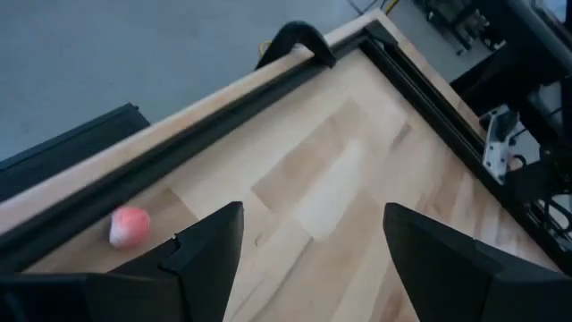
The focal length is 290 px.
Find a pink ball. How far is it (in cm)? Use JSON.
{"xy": [130, 231], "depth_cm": 18.7}
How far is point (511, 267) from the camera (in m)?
0.06
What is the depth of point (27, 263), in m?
0.16
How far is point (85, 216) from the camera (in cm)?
17.9
